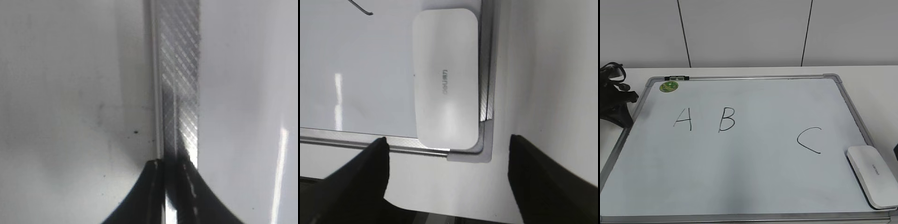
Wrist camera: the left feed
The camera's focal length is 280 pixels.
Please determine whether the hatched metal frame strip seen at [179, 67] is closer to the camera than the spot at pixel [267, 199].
yes
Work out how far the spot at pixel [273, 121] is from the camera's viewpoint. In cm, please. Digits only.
13.2
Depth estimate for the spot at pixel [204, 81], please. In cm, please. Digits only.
11.9
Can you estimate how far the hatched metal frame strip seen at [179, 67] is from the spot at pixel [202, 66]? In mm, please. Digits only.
16
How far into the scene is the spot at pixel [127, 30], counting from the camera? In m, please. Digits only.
0.106
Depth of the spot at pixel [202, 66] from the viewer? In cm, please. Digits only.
11.7
